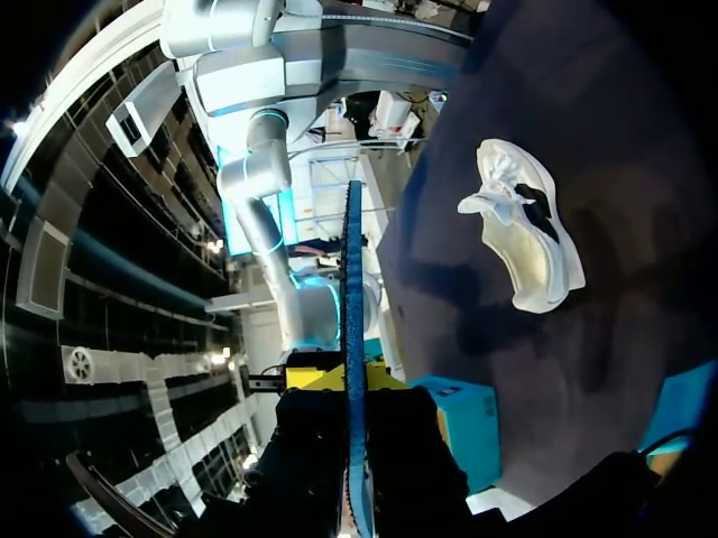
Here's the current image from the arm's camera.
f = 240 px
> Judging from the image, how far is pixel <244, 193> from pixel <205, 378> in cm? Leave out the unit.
663.4
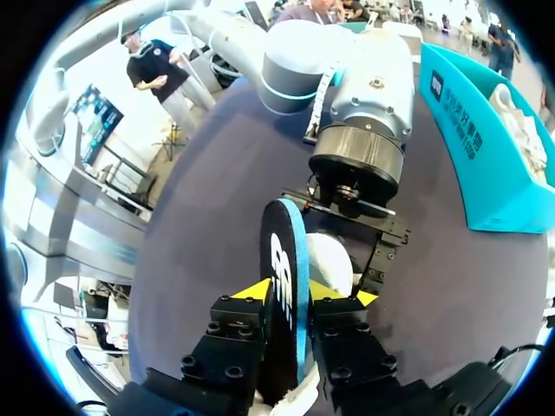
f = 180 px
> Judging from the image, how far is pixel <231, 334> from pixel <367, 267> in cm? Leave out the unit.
13.8
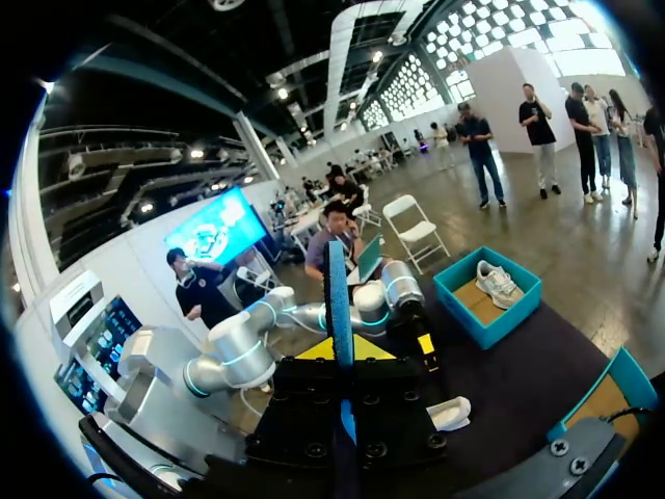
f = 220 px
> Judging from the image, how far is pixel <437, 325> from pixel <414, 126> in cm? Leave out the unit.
772.2
